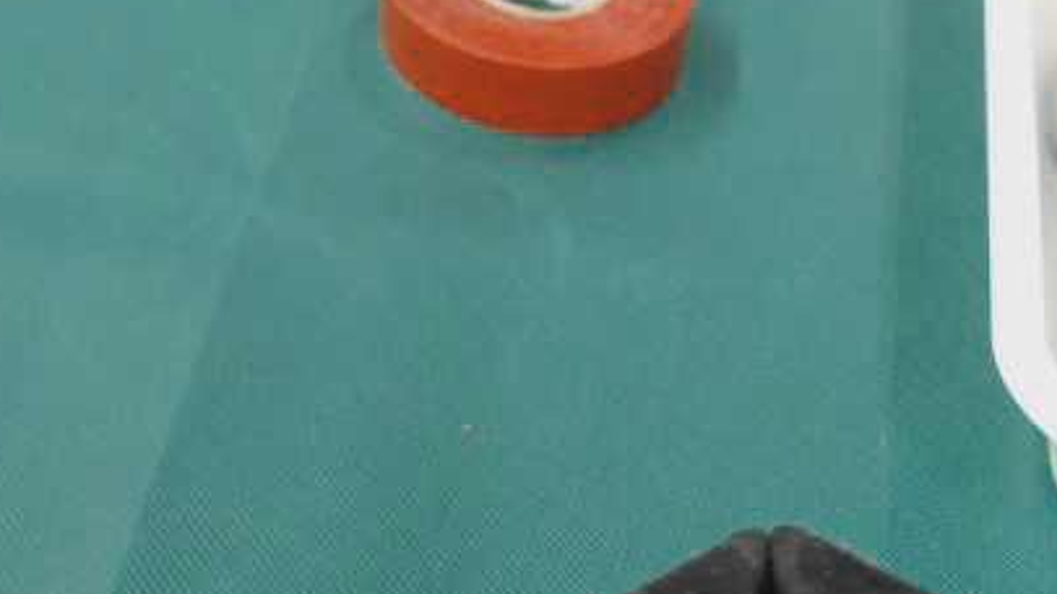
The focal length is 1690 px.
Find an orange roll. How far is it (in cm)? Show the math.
Location: (480, 40)
Edges: (381, 9), (691, 9)
Size in pixels = 691 - 381 = 310 px
Actual size ≈ 7.0 cm
Depth = focal length * actual size / size in pixels = 1690 * 7.0 / 310 = 38.2 cm
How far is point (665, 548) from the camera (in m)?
0.310
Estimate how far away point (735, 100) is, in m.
0.398
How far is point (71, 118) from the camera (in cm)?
36.8
